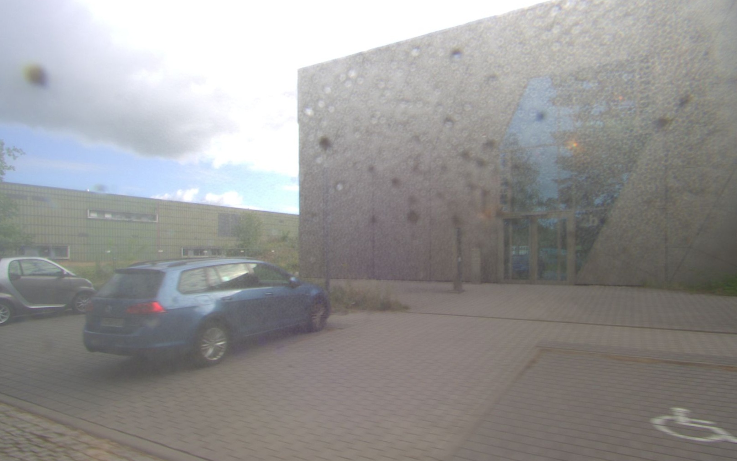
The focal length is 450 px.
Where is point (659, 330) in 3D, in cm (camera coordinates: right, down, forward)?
(522, 172, 787)

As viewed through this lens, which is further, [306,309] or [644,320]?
[644,320]

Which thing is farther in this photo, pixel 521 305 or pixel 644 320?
pixel 521 305

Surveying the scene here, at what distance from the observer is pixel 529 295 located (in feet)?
43.4

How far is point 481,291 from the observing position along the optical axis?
14484mm

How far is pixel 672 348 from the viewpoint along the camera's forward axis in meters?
6.62

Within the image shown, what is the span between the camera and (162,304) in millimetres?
5813

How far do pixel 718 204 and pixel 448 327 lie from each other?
1090 cm

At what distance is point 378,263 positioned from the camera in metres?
19.8

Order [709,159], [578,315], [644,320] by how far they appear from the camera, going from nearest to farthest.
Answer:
[644,320] → [578,315] → [709,159]

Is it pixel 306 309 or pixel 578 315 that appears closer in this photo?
pixel 306 309

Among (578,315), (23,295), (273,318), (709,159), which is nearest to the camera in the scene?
(273,318)

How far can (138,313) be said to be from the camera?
224 inches

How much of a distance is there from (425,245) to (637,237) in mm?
7618

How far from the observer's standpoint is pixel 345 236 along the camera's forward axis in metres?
20.7

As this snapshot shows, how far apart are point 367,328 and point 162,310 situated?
13.2 ft

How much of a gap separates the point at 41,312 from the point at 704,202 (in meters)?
19.5

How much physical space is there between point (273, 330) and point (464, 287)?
31.7 ft

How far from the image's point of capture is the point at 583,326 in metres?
8.41

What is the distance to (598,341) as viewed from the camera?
23.4 feet

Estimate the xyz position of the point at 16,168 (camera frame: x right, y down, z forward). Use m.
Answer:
(-11.18, -1.87, 14.59)

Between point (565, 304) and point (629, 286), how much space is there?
516 centimetres

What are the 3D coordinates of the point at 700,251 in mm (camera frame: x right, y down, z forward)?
(10391, 619, 13831)
